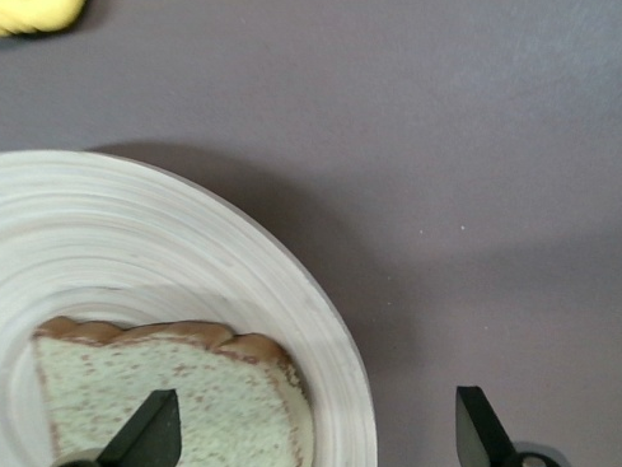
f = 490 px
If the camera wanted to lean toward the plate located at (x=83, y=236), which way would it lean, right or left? Left.
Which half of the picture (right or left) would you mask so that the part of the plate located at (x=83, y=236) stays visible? Right.
